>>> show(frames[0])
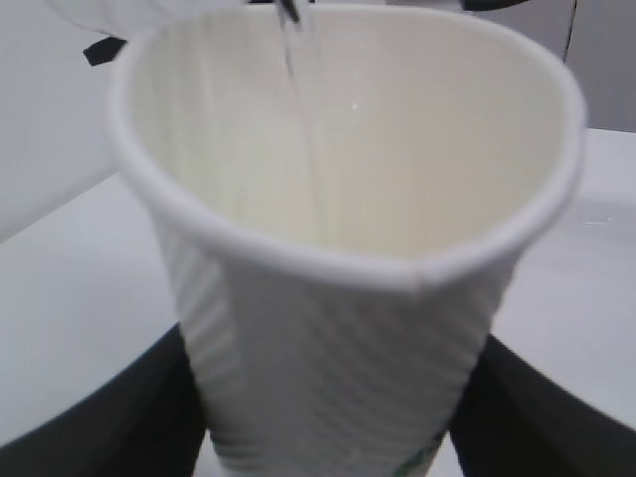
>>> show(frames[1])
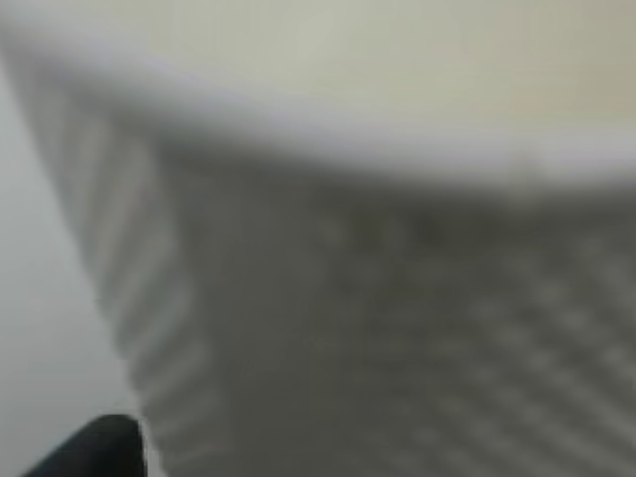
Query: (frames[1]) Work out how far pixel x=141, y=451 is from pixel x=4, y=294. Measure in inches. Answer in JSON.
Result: {"estimate_in": 3.4}
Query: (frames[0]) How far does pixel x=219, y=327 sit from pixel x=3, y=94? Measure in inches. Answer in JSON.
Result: {"estimate_in": 19.0}
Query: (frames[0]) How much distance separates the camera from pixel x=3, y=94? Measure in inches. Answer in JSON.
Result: {"estimate_in": 17.6}
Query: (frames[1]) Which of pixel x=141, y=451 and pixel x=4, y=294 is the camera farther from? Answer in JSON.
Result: {"estimate": "pixel x=4, y=294"}
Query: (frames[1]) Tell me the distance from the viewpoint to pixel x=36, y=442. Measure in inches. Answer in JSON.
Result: {"estimate_in": 6.6}
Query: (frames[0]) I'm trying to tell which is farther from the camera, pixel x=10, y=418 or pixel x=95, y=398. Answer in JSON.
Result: {"estimate": "pixel x=10, y=418"}
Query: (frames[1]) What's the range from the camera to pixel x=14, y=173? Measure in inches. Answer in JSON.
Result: {"estimate_in": 8.8}
